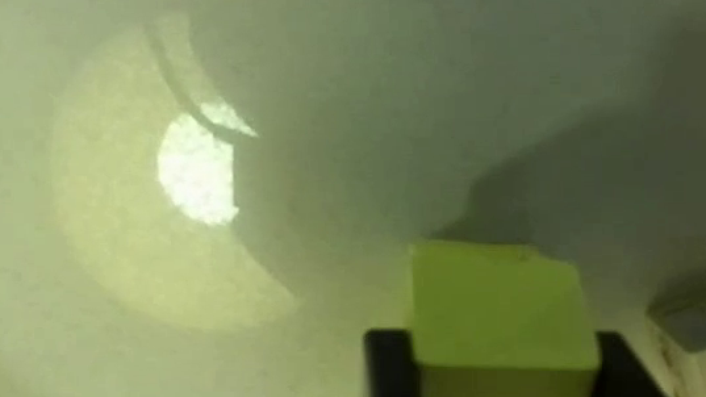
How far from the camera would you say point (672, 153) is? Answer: 230 mm.
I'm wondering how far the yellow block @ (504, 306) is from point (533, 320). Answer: 6 mm.
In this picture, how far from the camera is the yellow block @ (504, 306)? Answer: 181 mm.
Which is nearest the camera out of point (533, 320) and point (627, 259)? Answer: Point (533, 320).
